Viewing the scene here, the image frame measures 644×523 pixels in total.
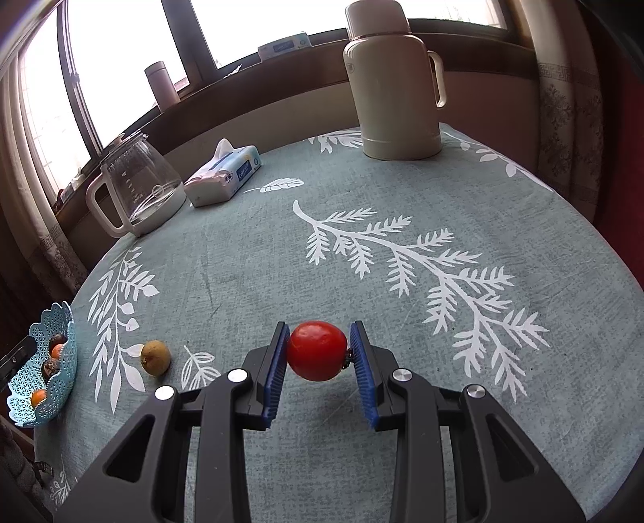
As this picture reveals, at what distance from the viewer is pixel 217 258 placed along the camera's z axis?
24.6cm

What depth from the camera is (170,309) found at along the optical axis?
0.211 meters

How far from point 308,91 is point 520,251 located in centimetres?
56.5

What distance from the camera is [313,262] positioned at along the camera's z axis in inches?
7.89

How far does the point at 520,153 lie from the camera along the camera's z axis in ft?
1.798

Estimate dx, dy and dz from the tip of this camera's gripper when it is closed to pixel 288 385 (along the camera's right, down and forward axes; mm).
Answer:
(-19, 33, 3)

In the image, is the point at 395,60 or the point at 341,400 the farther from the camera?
the point at 395,60

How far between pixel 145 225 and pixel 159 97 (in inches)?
15.77

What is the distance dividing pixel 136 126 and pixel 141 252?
0.616 m

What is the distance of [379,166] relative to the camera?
29.3 centimetres

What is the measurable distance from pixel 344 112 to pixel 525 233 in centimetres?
52.3

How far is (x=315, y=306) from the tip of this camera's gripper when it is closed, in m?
0.041

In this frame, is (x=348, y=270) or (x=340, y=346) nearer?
(x=340, y=346)

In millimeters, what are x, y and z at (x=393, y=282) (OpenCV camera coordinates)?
(50, 11, 163)

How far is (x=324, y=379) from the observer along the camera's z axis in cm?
10.9

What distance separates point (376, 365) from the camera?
0.086 m

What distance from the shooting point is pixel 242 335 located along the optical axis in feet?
0.548

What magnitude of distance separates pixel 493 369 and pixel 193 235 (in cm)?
34.0

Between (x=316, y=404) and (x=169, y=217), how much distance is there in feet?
1.481

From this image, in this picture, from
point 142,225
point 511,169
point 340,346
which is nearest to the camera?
point 340,346

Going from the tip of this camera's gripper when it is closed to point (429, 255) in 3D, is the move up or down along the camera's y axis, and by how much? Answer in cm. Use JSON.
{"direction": "up", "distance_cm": 4.4}

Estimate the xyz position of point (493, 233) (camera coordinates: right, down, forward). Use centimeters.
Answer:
(14.1, -2.6, 16.5)

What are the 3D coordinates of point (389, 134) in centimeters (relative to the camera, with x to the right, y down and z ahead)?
(9.3, -17.7, 29.1)

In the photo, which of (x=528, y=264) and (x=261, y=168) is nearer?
(x=528, y=264)

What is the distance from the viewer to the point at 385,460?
0.088 metres

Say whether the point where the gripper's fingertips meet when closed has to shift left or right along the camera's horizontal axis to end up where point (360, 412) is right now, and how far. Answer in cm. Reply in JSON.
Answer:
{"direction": "right", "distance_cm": 2.0}

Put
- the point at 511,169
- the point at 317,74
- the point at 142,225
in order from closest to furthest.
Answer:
the point at 511,169
the point at 142,225
the point at 317,74
